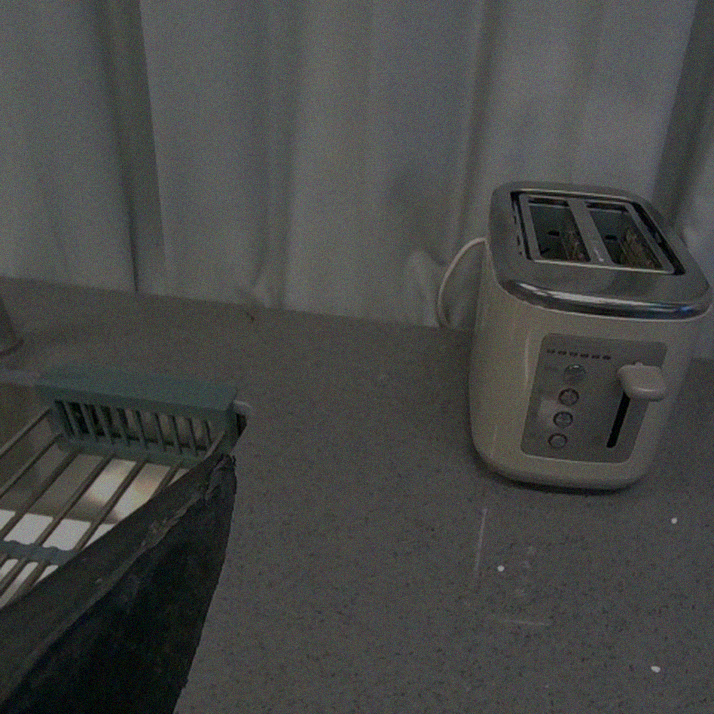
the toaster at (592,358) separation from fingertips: 31.6 cm
